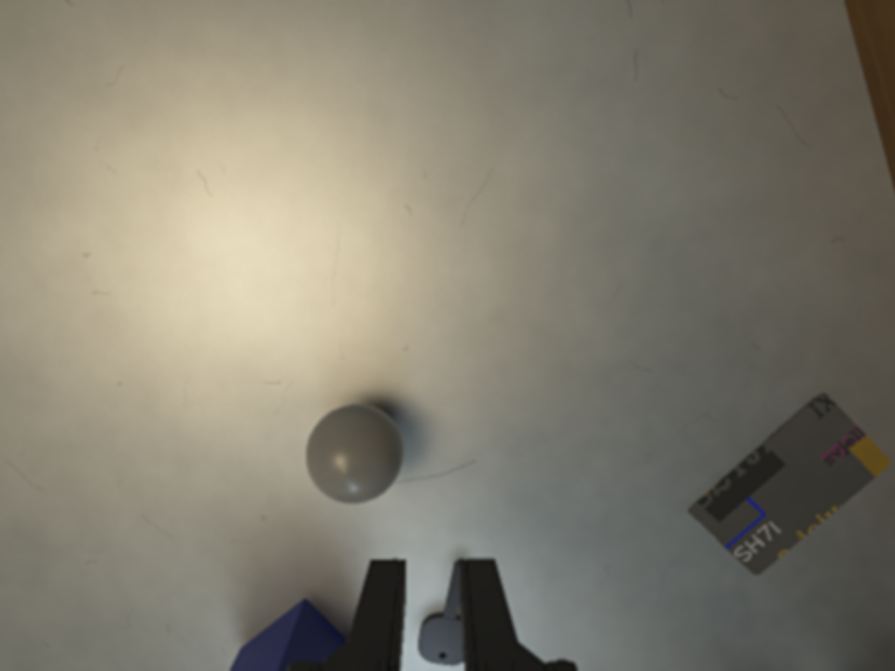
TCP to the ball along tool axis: 4 cm
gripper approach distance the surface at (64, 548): 8 cm
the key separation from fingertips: 12 cm
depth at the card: 24 cm
